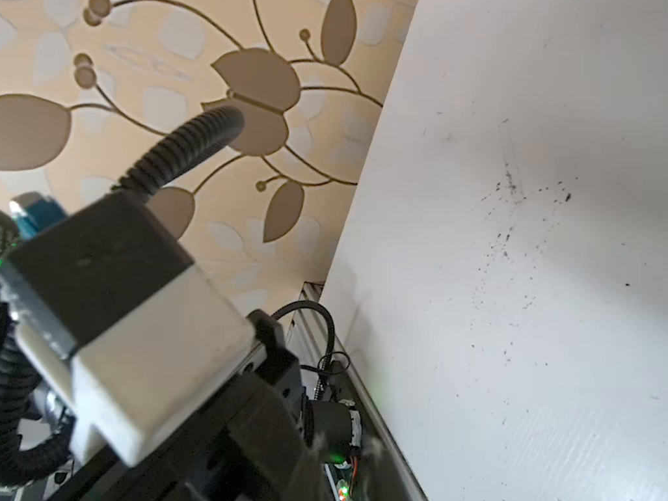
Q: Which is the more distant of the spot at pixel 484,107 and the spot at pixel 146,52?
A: spot at pixel 146,52
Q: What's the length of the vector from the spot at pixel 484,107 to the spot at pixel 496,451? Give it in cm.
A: 29.8
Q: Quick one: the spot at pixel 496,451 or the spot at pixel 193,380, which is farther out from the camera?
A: spot at pixel 496,451
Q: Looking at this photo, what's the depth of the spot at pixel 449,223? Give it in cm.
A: 45.2
